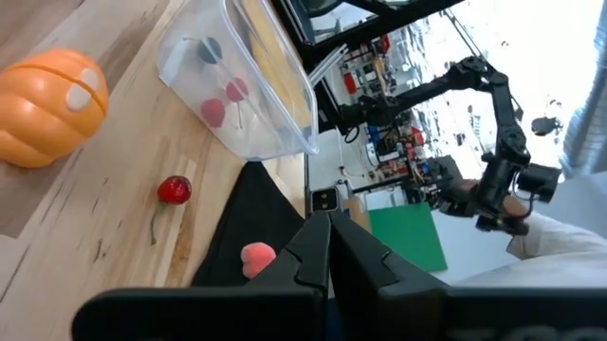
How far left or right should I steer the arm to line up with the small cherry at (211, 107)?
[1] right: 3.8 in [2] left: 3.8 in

2

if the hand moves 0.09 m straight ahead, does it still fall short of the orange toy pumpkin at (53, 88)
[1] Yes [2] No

2

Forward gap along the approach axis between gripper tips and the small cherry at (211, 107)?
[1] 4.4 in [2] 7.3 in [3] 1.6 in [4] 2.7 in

2

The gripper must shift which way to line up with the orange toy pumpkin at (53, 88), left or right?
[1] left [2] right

1

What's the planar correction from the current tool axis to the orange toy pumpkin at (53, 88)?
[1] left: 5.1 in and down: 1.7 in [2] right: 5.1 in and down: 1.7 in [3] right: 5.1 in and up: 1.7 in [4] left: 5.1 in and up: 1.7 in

4

